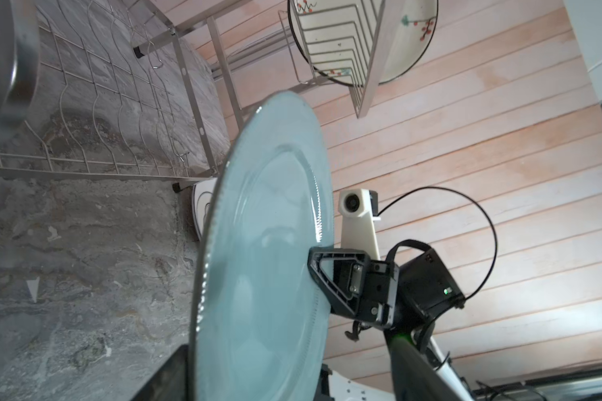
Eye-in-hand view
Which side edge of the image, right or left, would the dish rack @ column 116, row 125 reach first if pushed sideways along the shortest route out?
left
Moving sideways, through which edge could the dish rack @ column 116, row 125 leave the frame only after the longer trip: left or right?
right
